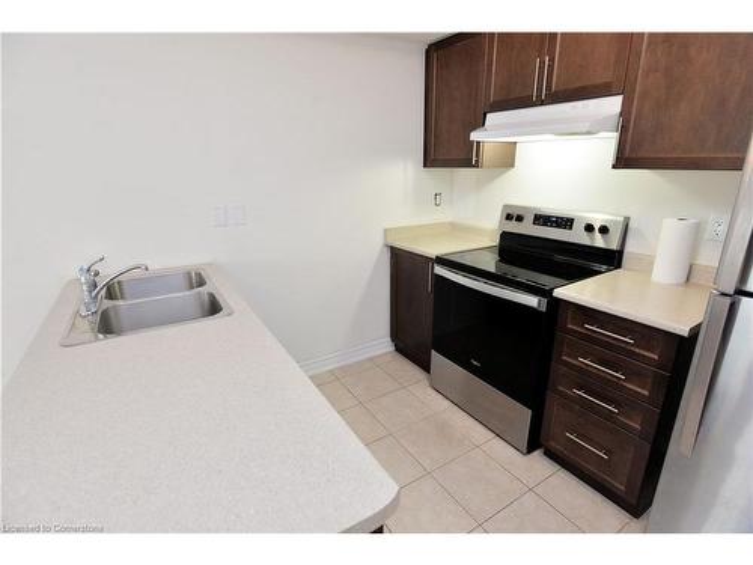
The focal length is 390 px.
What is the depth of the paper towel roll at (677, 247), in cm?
167.9
